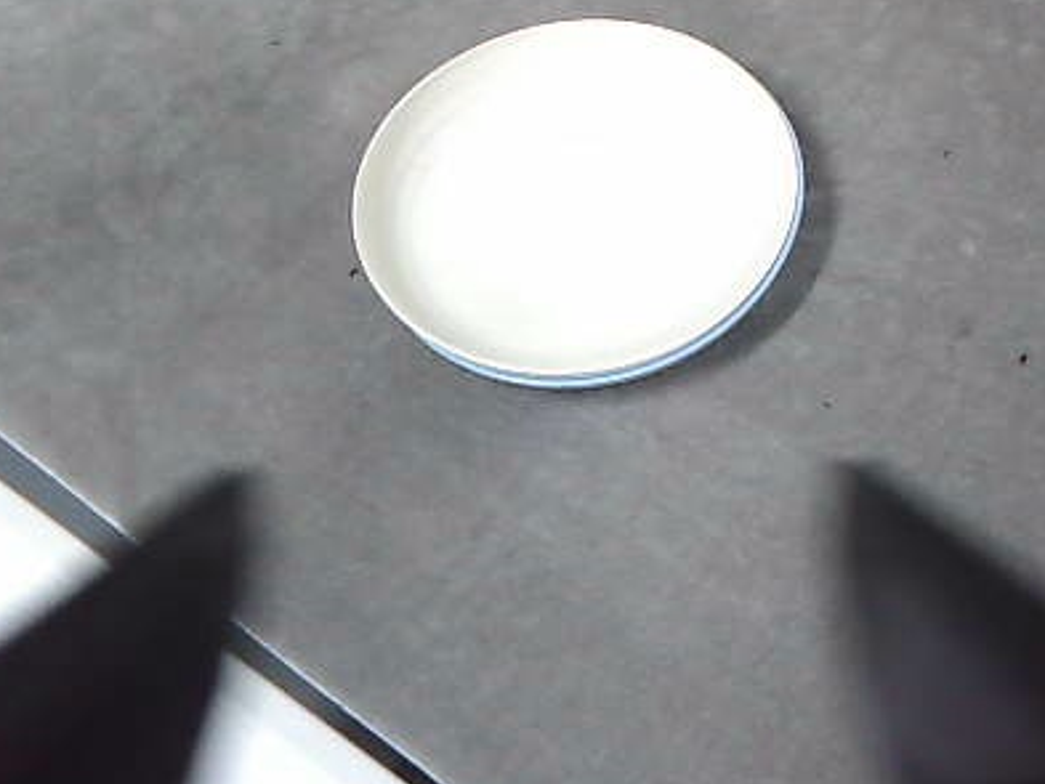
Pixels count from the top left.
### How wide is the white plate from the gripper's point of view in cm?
19.4 centimeters

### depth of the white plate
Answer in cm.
55.8 centimeters

